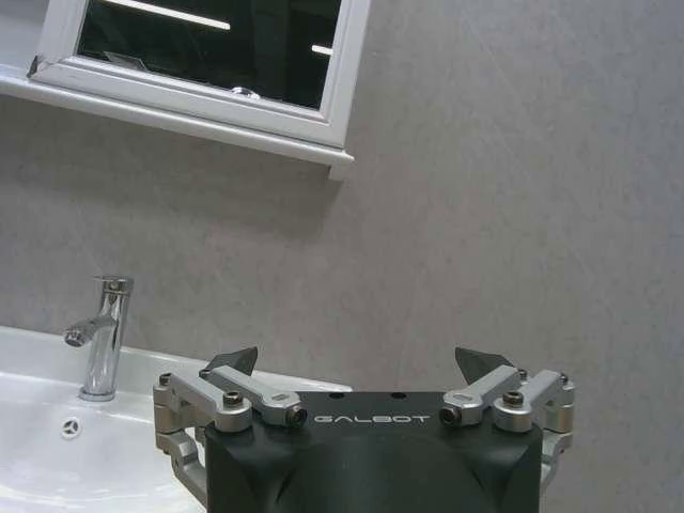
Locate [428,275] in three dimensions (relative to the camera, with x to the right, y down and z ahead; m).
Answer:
(0.169, 0.028, 0.774)

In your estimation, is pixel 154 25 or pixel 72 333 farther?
pixel 154 25

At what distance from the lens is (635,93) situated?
32.98 inches

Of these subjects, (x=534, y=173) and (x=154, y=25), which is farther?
(x=534, y=173)

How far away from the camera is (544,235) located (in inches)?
31.52

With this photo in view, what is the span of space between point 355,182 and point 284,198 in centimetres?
13.2

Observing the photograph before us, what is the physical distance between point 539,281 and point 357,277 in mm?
350

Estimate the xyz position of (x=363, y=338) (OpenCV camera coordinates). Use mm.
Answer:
(49, 142, 757)

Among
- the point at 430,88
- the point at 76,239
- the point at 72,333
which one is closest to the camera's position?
the point at 72,333

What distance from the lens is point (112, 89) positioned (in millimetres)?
624

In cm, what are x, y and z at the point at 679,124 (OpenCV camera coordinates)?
(69.7, -27.6, 84.3)

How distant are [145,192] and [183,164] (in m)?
0.08

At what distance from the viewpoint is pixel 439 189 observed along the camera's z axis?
2.575 feet

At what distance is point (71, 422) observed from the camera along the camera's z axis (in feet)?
1.90

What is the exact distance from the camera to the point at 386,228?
771 mm

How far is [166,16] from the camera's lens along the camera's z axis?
0.66m

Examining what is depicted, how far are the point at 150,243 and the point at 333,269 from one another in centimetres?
32.5

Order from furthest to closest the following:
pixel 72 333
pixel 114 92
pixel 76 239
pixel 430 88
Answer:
pixel 430 88 → pixel 76 239 → pixel 114 92 → pixel 72 333

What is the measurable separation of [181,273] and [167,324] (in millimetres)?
92

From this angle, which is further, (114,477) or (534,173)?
(534,173)

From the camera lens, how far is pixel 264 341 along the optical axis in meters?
0.74

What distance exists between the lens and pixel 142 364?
0.69 metres

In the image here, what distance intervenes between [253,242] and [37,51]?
42.6 cm
